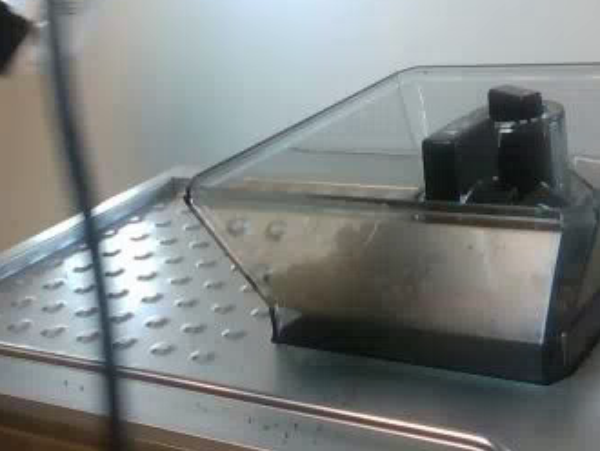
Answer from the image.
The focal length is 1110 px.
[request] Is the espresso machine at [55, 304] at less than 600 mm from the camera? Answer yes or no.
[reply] Yes.
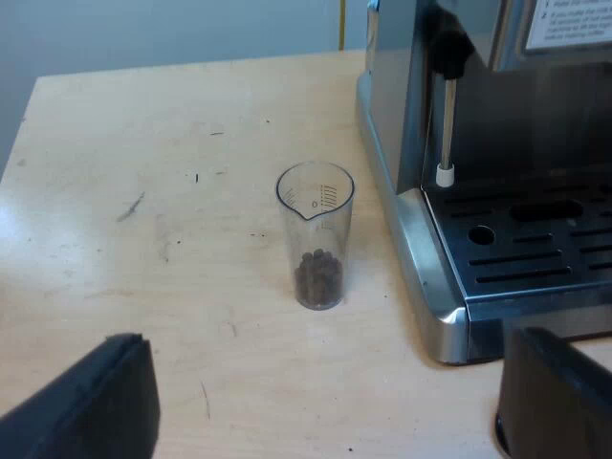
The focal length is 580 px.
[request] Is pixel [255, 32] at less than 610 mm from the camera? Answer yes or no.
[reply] No.
